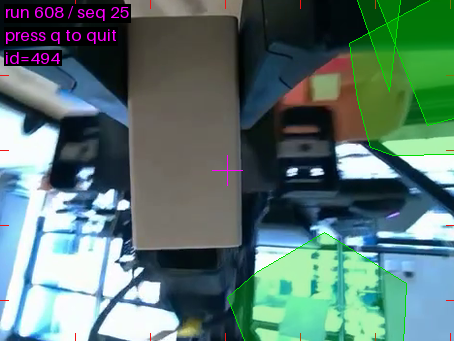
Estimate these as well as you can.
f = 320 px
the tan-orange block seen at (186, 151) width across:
2.9 centimetres
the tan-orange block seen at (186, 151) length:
6.1 centimetres
